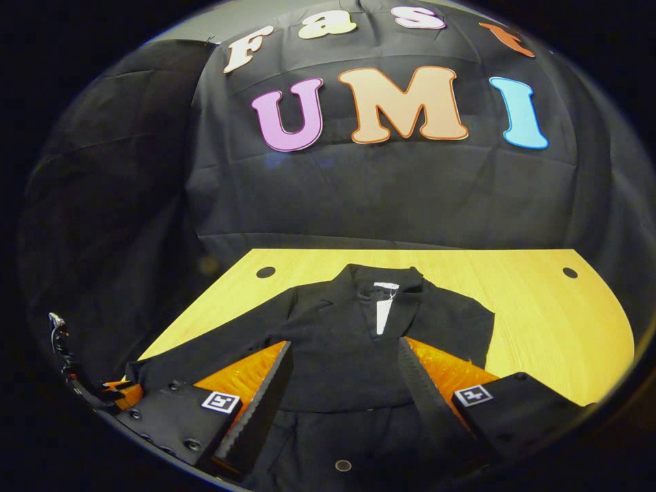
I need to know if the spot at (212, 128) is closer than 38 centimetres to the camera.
no
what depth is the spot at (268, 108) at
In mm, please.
655 millimetres
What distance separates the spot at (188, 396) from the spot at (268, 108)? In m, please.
0.888 metres
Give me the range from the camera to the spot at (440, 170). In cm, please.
58.9 centimetres
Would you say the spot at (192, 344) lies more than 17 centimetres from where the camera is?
yes
